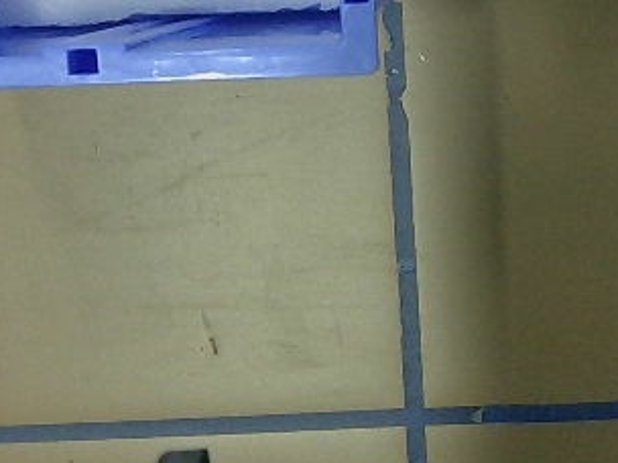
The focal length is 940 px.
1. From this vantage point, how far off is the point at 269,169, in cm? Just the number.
47.9
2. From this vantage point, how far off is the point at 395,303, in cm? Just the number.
49.0
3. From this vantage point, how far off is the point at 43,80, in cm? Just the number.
33.2
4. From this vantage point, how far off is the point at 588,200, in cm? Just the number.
46.2
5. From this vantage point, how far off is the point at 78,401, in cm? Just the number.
52.8
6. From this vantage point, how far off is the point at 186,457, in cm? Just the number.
14.8
